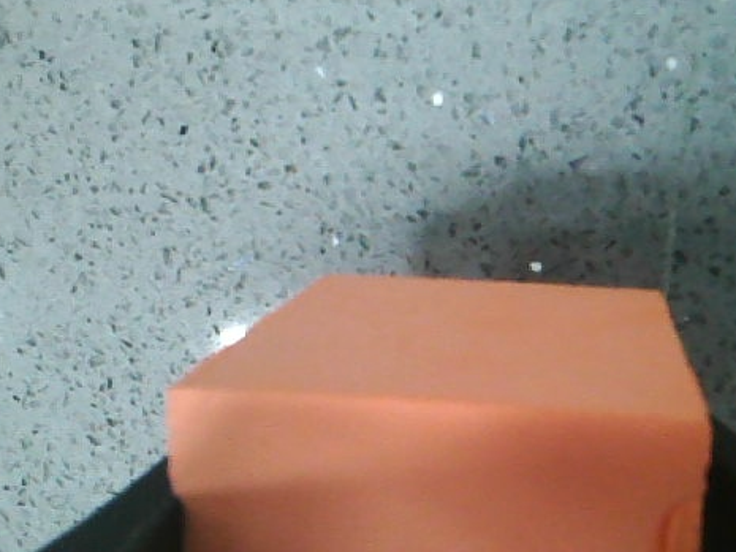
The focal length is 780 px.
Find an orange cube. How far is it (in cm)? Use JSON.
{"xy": [421, 464], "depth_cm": 8.2}
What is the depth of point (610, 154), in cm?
15.8
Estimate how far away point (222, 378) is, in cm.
8.7
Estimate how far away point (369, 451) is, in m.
0.082
